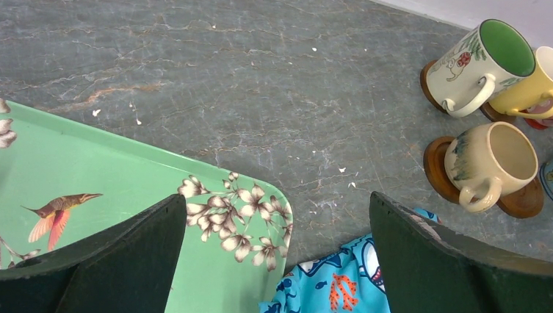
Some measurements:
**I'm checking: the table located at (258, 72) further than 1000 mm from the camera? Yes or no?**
No

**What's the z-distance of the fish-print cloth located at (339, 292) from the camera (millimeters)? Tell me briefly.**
344 mm.

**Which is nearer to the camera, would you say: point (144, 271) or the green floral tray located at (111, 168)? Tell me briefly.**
That's point (144, 271).

